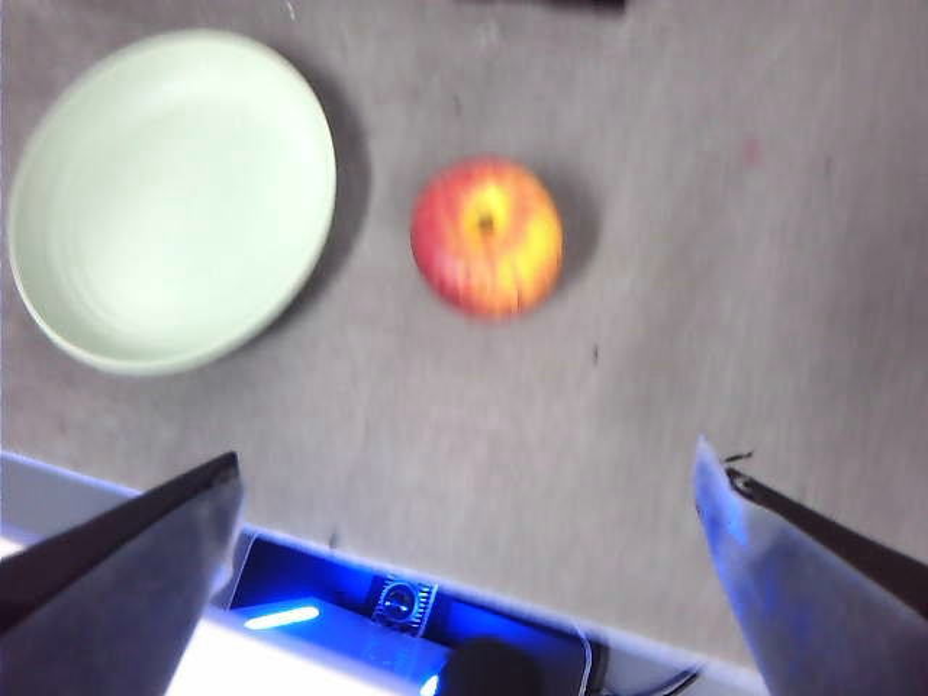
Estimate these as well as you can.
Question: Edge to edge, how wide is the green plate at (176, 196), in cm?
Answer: I'd say 20.1cm.

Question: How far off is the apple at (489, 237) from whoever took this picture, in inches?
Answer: Looks like 11.3in.

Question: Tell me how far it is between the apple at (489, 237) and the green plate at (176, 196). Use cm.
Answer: roughly 21.4cm

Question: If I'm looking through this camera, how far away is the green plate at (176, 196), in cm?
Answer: Looks like 39.0cm.

